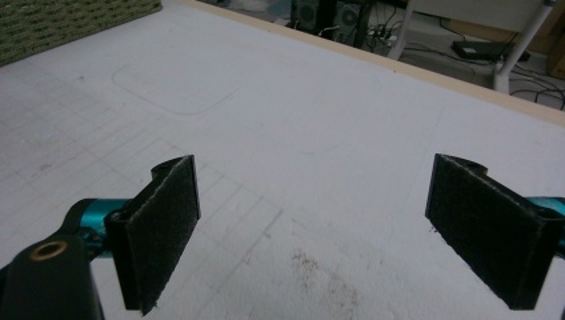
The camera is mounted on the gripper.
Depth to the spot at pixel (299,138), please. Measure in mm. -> 272mm
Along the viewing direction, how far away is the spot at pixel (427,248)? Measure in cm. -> 19.8cm
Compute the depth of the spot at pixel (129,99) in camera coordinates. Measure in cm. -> 30.6cm
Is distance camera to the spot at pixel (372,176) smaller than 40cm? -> yes
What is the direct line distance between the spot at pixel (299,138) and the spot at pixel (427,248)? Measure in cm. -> 13.9cm
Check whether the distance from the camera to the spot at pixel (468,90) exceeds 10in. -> yes
